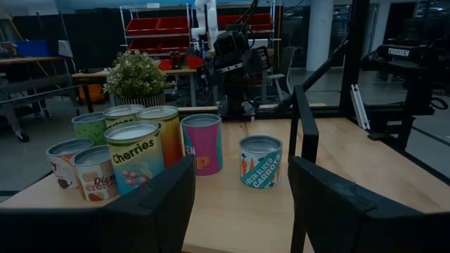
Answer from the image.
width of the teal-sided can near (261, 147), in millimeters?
Approx. 58 mm
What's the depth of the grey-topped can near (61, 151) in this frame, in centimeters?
Approx. 35.1 cm
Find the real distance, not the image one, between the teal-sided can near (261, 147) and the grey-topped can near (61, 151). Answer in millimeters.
Approx. 310 mm
